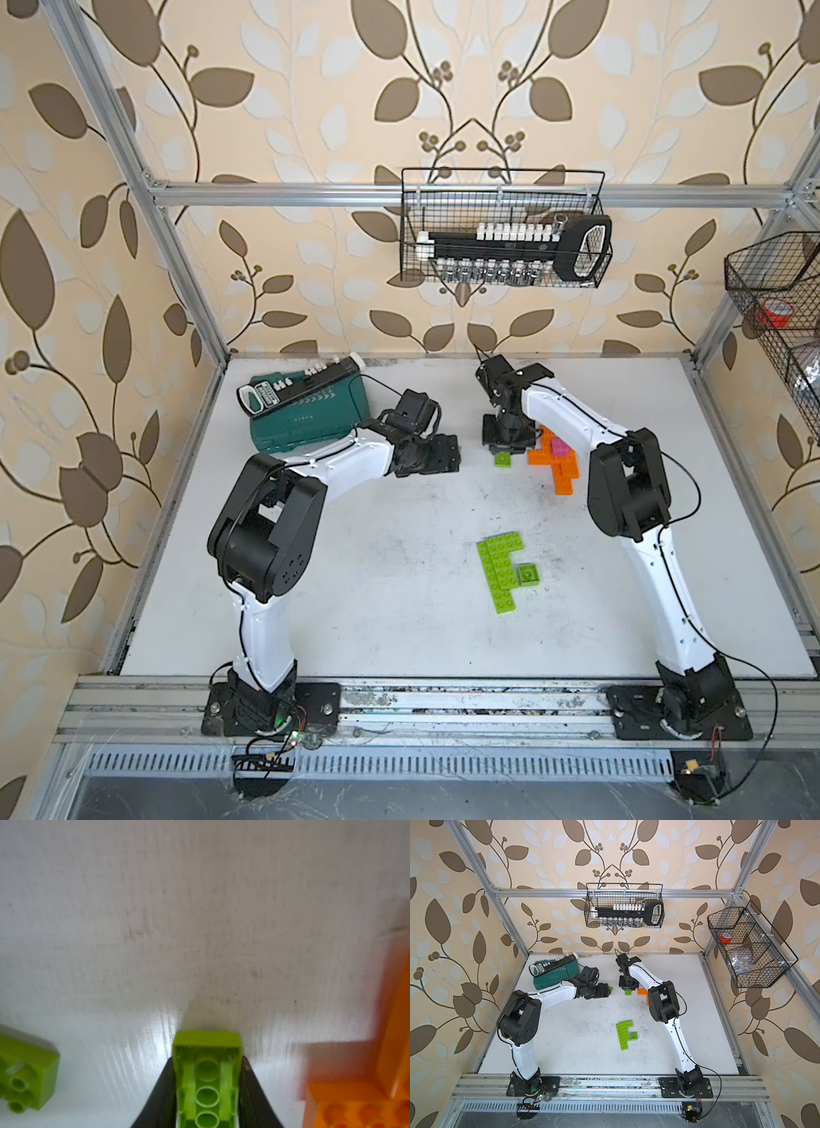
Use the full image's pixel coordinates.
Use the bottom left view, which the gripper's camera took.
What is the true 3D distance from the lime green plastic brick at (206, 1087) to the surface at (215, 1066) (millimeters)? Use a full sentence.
As the crow flies, the lime green plastic brick at (206, 1087) to the surface at (215, 1066) is 10 mm.

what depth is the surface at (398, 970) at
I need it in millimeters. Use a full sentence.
From the viewpoint of this photo, the surface at (398, 970) is 84 mm away.

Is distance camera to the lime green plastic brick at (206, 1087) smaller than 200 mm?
Yes.

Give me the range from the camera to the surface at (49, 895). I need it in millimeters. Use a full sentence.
The estimated depth of the surface at (49, 895) from the camera is 79 mm.

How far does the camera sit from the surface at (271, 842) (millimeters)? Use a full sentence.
The surface at (271, 842) sits 71 mm from the camera.

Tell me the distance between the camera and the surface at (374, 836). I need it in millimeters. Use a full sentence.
The camera sees the surface at (374, 836) at a depth of 70 mm.

